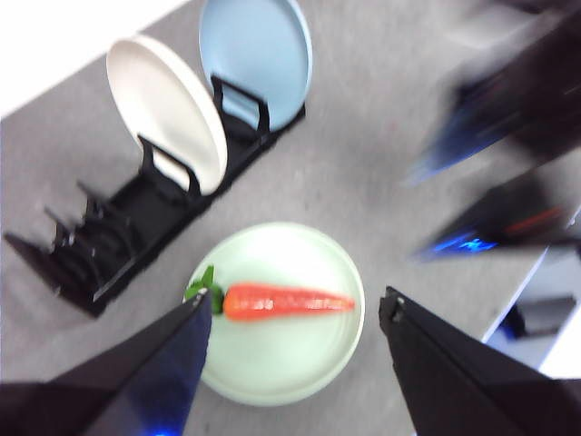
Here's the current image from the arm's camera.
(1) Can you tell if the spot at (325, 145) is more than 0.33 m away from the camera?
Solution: Yep.
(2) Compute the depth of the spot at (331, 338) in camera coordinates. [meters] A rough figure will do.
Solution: Looks like 0.45 m.
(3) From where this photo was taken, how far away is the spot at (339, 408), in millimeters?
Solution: That's 414 mm.
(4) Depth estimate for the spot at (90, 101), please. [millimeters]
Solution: The spot at (90, 101) sits about 710 mm away.
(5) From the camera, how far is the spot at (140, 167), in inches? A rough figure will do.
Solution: 23 in from the camera.
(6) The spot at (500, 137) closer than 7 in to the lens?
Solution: Nope.
